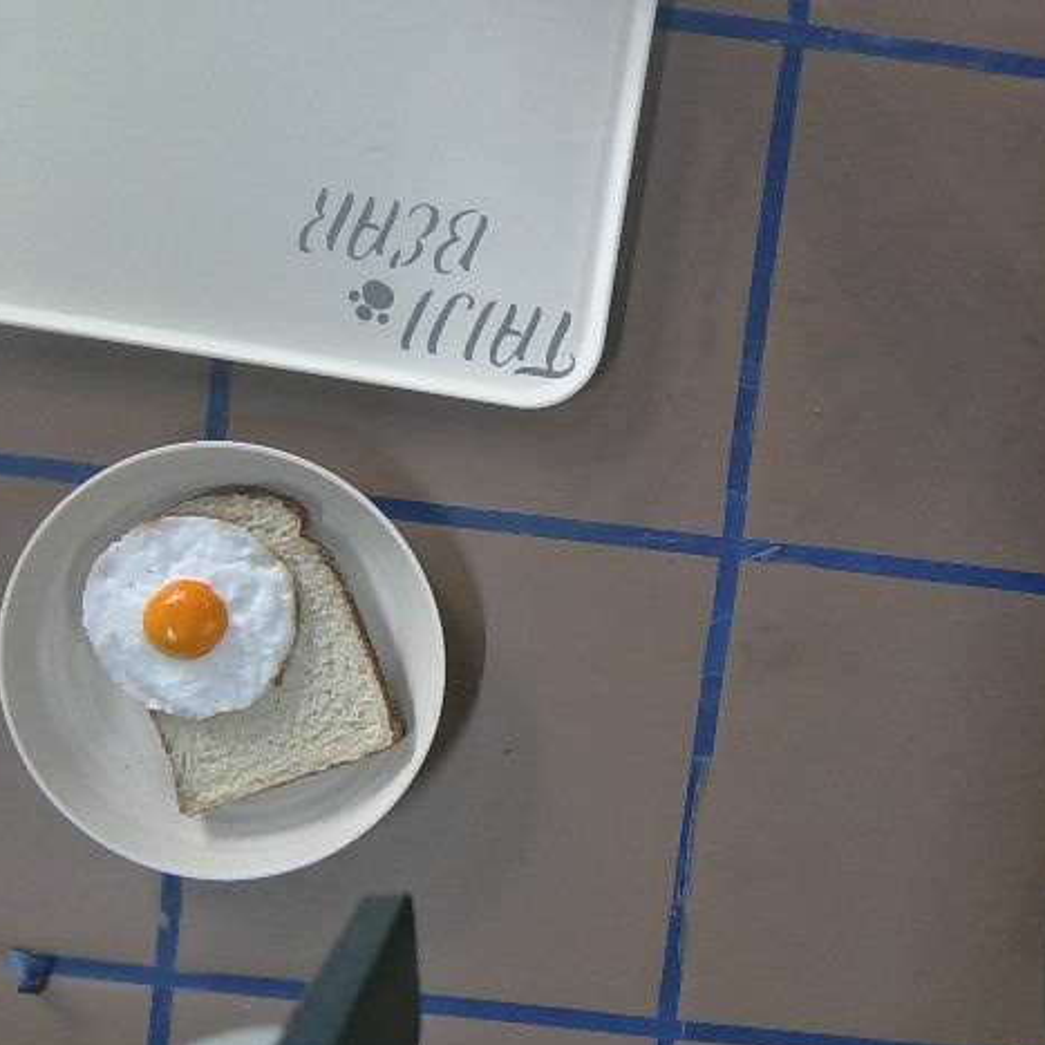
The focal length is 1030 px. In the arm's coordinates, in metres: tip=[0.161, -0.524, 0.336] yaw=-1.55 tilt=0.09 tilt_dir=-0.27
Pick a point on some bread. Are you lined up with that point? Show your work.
Bread: at (327, 714)
Where the gripper would land: (660, 650)
Gap right in the picture ~ -0.154 m
Gap up in the picture ~ -0.025 m
Picture right, in the arm's axes = (cos(yaw), sin(yaw)) = (cos(-1.55), sin(-1.55)) = (0.021, -1.000)
Picture up, in the arm's axes = (-sin(yaw), cos(yaw)) = (1.000, 0.021)
Move = gap right * picture right + gap up * picture up = -0.154 * (0.021, -1.000) + (-0.025) * (1.000, 0.021) = (-0.028, 0.153) m
Target = tip + move = (0.161, -0.524) + (-0.028, 0.153) = (0.133, -0.371) m
Length of the move = sqrt((-0.028)**2 + 0.153**2) = 0.156 m
Lined up (within 0.02 m)? 0.156 >= 0.02, so no
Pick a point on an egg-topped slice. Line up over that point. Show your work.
Egg-topped slice: at (189, 603)
Where the gripper would land: (660, 650)
Gap right in the picture ~ -0.208 m
Gap up in the picture ~ 0.029 m
Picture right, in the arm's axes = (cos(yaw), sin(yaw)) = (cos(-1.55), sin(-1.55)) = (0.021, -1.000)
Picture up, in the arm's axes = (-sin(yaw), cos(yaw)) = (1.000, 0.021)
Move = gap right * picture right + gap up * picture up = -0.208 * (0.021, -1.000) + 0.029 * (1.000, 0.021) = (0.025, 0.209) m
Target = tip + move = (0.161, -0.524) + (0.025, 0.209) = (0.186, -0.315) m
Length of the move = sqrt(0.025**2 + 0.209**2) = 0.210 m
Lined up before moving (within 0.02 m)? 0.210 >= 0.02, so no
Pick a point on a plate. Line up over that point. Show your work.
Plate: at (86, 739)
Where the gripper would land: (660, 650)
Gap right in the picture ~ -0.268 m
Gap up in the picture ~ -0.035 m
Picture right, in the arm's axes = (cos(yaw), sin(yaw)) = (cos(-1.55), sin(-1.55)) = (0.021, -1.000)
Picture up, in the arm's axes = (-sin(yaw), cos(yaw)) = (1.000, 0.021)
Move = gap right * picture right + gap up * picture up = -0.268 * (0.021, -1.000) + (-0.035) * (1.000, 0.021) = (-0.041, 0.267) m
Target = tip + move = (0.161, -0.524) + (-0.041, 0.267) = (0.120, -0.257) m
Length of the move = sqrt((-0.041)**2 + 0.267**2) = 0.270 m
Lined up before moving (within 0.02 m)? 0.270 >= 0.02, so no
